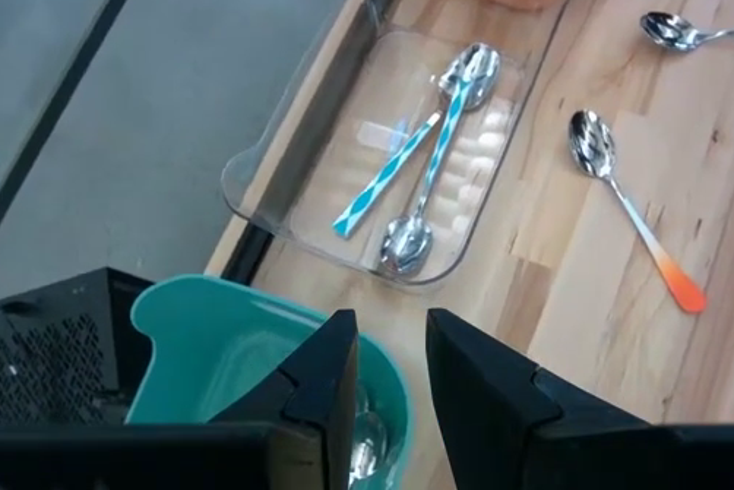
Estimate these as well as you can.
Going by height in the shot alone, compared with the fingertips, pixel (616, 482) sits lower.
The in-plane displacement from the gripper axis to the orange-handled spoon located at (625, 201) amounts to 0.20 meters right and 0.03 meters down.
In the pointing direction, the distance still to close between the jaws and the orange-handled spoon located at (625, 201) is 0.26 meters.
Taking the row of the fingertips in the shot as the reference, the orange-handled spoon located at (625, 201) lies above it.
